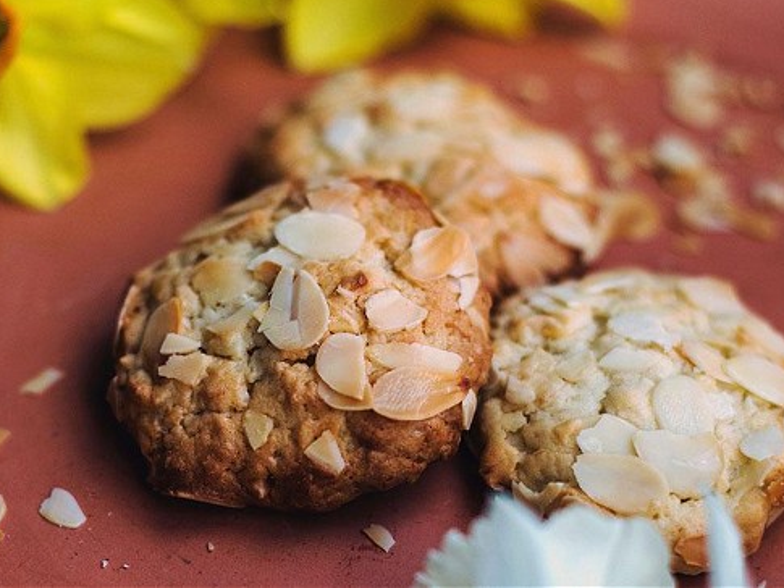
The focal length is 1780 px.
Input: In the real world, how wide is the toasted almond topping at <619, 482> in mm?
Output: Something like 9 mm.
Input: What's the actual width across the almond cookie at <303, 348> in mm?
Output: roughly 64 mm
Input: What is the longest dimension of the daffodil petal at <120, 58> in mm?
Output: My estimate is 33 mm.
